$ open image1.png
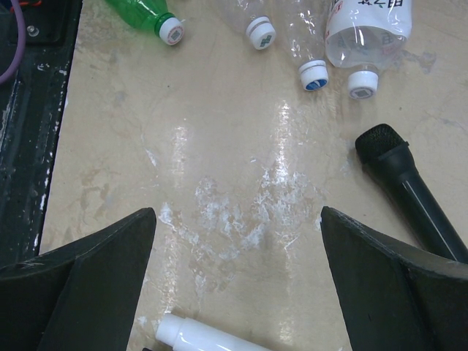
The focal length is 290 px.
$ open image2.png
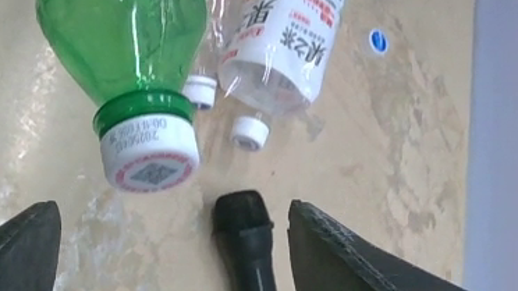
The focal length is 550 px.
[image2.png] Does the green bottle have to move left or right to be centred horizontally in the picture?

Right

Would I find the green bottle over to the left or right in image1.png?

Left

